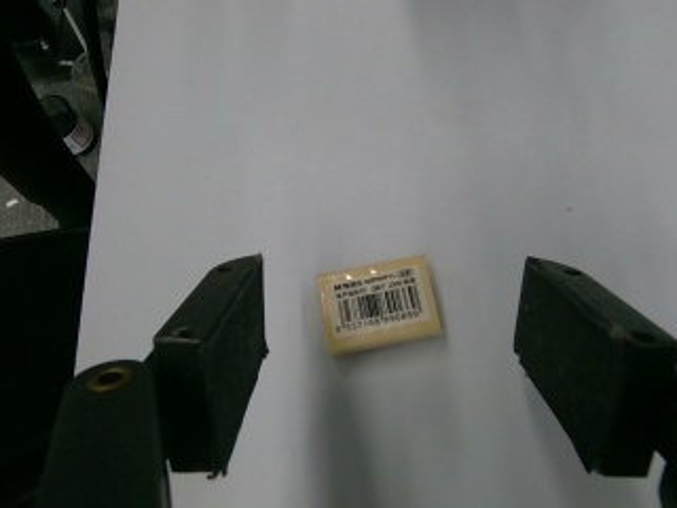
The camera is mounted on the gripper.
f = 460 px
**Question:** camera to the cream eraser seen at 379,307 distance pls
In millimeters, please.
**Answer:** 129 millimeters

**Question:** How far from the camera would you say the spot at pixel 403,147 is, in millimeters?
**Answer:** 158 millimeters

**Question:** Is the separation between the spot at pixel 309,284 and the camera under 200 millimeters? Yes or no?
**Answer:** yes

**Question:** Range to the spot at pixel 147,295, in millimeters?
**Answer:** 153 millimeters

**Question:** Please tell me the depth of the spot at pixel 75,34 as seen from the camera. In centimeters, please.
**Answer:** 103.9 centimeters

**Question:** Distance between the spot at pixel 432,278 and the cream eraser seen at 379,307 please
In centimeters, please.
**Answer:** 2.3 centimeters

